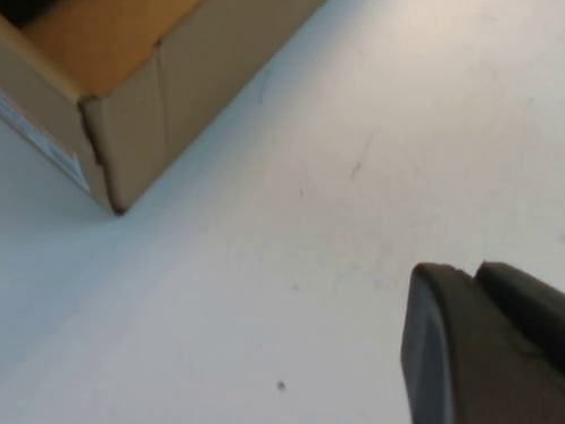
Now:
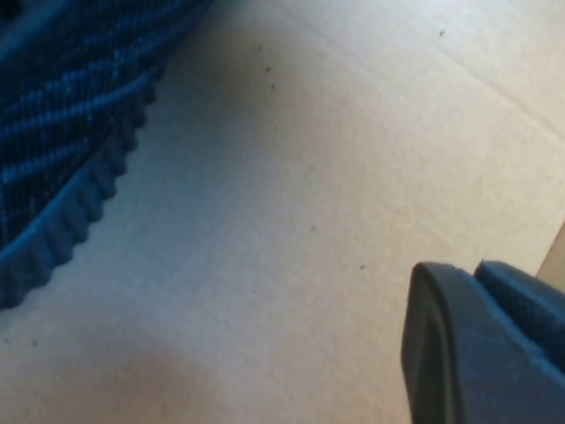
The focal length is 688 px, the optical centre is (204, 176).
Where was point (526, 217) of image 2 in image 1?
[315, 93]
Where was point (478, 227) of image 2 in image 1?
[288, 94]
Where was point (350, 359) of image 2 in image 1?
[211, 144]
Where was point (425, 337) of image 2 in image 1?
on the gripper
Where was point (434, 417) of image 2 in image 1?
on the gripper
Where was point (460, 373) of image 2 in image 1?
on the gripper
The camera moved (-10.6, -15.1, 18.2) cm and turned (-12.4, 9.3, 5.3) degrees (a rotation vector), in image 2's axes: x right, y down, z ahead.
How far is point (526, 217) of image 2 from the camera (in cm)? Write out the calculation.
Match in image 1: (315, 93)
Lens distortion: small
With the camera's turn undone = (315, 93) rotated by (12.4, -9.3, -5.3) degrees = (189, -68)
Shift in x = 189 - 526 = -337 px
Pixels from centre = 189 - 204 = -15 px
Depth = (focal length * move right - pixels from centre * move ahead) / shift = (688 * (-10.6) - (-15) * 18.2) / (-337) = (-7292.8 - (-273)) / (-337) = -7019.8 / (-337) = 20.8 cm
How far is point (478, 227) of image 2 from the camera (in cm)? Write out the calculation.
Match in image 1: (288, 94)
Lens distortion: small
With the camera's turn undone = (288, 94) rotated by (12.4, -9.3, -5.3) degrees = (162, -65)
Shift in x = 162 - 478 = -316 px
Pixels from centre = 162 - 204 = -42 px
Depth = (focal length * move right - pixels from centre * move ahead) / shift = (688 * (-10.6) - (-42) * 18.2) / (-316) = (-7292.8 - (-764.4)) / (-316) = -6528.4 / (-316) = 20.7 cm
